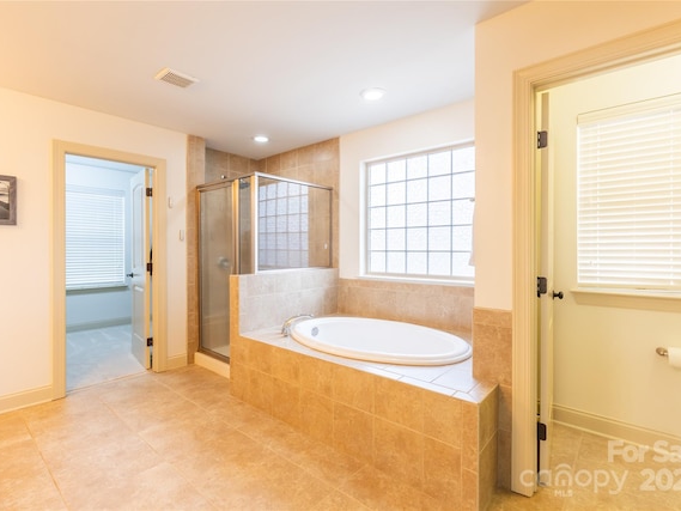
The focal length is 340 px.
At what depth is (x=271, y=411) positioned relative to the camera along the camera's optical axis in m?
2.35

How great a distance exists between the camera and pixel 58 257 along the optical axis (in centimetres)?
265

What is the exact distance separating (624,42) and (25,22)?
109 inches

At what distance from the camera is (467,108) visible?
2.56 meters

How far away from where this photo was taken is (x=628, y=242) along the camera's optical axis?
6.53 ft

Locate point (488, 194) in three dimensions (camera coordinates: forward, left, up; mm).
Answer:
(1663, -745, 306)

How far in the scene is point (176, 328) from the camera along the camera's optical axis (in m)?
3.36

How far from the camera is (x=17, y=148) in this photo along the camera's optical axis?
8.14ft

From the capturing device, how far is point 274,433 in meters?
2.13

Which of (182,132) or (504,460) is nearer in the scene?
(504,460)

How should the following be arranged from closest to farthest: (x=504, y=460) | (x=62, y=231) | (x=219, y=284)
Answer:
(x=504, y=460), (x=62, y=231), (x=219, y=284)

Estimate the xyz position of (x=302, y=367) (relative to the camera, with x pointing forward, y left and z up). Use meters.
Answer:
(2.14, 0.24, -0.71)

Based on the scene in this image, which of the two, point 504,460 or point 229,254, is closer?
point 504,460

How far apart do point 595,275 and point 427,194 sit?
4.51 feet

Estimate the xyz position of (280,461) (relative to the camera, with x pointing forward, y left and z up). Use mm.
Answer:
(1843, 325, -1124)

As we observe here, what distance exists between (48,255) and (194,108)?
159 centimetres

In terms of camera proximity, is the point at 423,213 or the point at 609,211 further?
the point at 423,213

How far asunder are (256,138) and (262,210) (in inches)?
38.3

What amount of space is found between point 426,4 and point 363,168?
177 cm

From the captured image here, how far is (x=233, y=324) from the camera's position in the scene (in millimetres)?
2666

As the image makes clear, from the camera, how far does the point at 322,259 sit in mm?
3435

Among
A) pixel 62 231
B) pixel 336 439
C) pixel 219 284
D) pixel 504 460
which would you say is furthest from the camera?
pixel 219 284

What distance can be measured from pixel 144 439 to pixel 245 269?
4.43 feet
